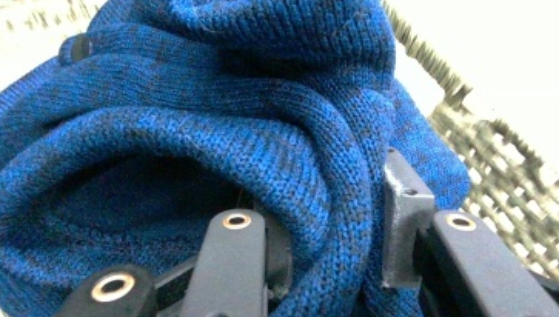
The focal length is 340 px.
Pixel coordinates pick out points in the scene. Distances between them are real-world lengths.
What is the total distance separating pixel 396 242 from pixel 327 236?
17 millimetres

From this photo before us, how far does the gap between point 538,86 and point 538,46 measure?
0.075m

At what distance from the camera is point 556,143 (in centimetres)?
30.7

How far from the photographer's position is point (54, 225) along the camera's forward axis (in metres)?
0.096

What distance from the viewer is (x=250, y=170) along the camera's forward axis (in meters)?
0.078

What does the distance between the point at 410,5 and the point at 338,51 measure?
13.21 inches

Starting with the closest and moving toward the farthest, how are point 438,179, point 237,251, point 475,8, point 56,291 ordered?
point 237,251
point 56,291
point 438,179
point 475,8

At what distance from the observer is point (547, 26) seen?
40.5 centimetres

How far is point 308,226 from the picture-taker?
0.078 m

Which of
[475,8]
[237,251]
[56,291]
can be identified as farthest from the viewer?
[475,8]

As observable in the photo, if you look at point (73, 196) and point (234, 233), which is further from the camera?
point (73, 196)

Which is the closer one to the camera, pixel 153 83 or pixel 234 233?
pixel 234 233

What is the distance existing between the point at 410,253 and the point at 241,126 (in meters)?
0.052

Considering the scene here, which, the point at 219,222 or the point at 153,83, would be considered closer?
the point at 219,222

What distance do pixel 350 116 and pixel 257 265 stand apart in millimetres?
46

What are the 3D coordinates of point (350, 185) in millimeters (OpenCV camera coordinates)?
(17, 6, 80)

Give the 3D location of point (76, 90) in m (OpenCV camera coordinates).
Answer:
(-0.057, -0.019, 0.096)

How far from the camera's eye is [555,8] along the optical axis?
16.98 inches

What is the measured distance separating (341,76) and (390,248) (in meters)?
0.046

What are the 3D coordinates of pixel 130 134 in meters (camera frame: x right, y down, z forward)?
(-0.036, -0.006, 0.082)

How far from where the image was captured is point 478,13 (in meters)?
0.382

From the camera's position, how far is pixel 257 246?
0.218 ft

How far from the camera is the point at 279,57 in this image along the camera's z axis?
86 millimetres
